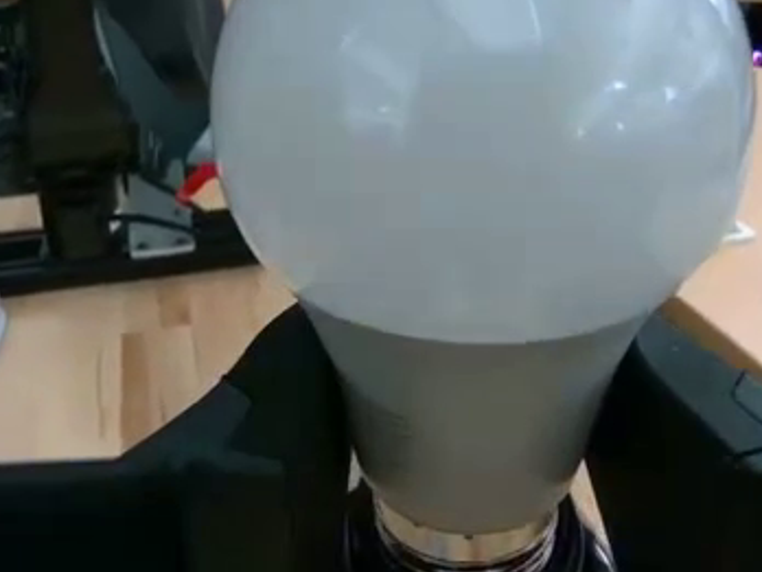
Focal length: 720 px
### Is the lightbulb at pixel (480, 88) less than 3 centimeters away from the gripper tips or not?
no

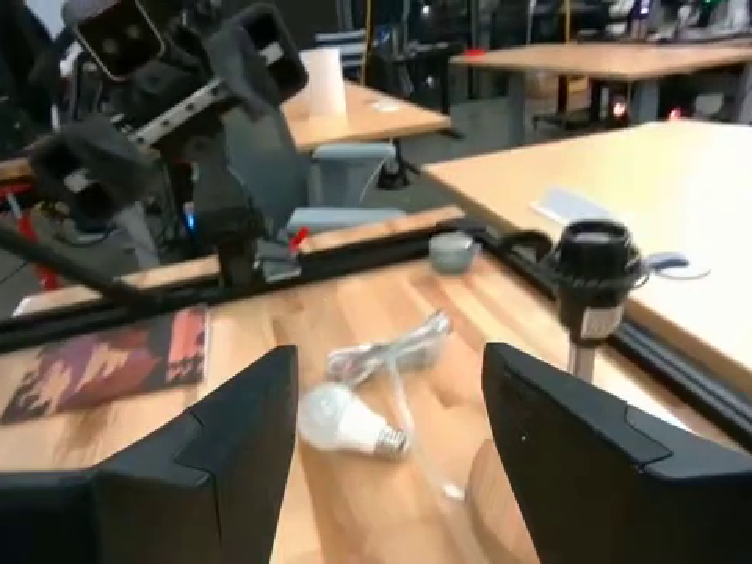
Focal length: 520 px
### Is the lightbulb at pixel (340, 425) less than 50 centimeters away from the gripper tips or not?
yes

